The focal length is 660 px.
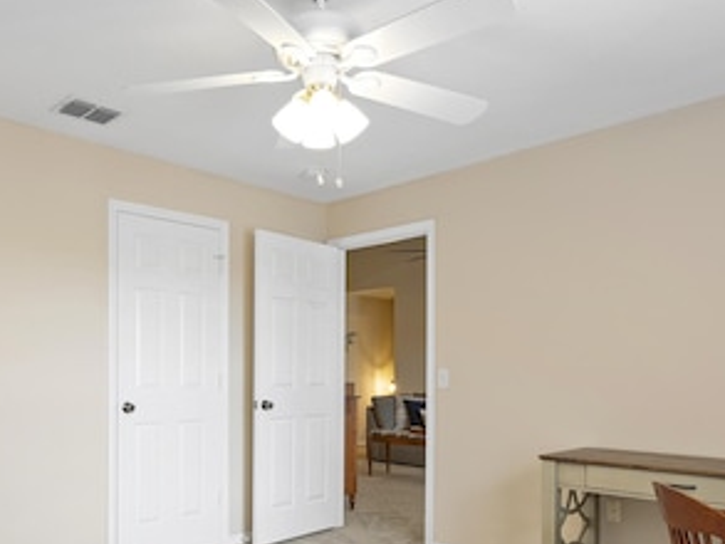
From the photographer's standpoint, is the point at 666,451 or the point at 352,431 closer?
the point at 666,451

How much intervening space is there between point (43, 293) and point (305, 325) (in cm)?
184

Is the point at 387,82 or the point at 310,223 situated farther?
the point at 310,223

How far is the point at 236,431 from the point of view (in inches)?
169

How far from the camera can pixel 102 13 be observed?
247cm

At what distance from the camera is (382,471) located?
25.4ft

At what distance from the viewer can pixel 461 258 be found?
429 cm

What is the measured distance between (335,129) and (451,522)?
9.23 feet

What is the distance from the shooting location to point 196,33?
261 centimetres

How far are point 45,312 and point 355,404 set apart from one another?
2.89 m

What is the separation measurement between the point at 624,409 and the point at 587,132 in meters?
1.50

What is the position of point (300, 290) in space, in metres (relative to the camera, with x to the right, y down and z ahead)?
(-0.46, 0.16, 4.68)

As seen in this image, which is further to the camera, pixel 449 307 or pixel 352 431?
pixel 352 431

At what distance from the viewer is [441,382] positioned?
426 centimetres

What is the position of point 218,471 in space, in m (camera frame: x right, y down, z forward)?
(-0.95, 1.32, 4.11)

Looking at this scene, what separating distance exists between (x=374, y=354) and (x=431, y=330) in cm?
561

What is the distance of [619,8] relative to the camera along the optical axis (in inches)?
103

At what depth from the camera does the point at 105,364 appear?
364cm

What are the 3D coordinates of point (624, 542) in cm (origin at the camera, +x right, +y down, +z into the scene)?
(134, 142, 342)

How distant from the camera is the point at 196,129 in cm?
359

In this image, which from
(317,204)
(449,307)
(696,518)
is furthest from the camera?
(317,204)

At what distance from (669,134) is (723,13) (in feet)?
3.15

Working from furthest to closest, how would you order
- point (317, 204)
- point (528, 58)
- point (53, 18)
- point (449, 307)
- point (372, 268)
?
point (372, 268) → point (317, 204) → point (449, 307) → point (528, 58) → point (53, 18)
